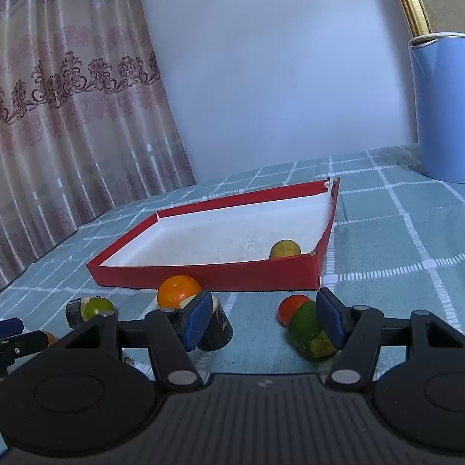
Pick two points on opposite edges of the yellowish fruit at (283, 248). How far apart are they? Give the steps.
Physical span ≈ 2.7 cm
Endpoints: (271, 250), (299, 246)
Span in pixels = sqrt((299 - 271)^2 + (250 - 246)^2) = 28 px
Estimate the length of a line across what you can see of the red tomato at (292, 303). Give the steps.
Physical span ≈ 2.6 cm
Endpoints: (278, 320), (301, 294)
Span in pixels = sqrt((301 - 278)^2 + (320 - 294)^2) = 35 px
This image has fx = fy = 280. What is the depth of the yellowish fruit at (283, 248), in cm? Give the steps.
Depth = focal length * physical span / span in pixels = 280 * 2.7 / 28 = 27.0 cm
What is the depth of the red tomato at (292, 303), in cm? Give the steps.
Depth = focal length * physical span / span in pixels = 280 * 2.6 / 35 = 20.8 cm
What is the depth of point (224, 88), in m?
1.168
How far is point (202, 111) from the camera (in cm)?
127.7
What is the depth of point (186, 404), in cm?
4.7
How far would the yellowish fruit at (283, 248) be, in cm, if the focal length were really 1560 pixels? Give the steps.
Depth = focal length * physical span / span in pixels = 1560 * 2.7 / 28 = 150.4 cm
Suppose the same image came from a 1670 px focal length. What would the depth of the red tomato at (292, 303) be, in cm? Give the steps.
Depth = focal length * physical span / span in pixels = 1670 * 2.6 / 35 = 124.1 cm
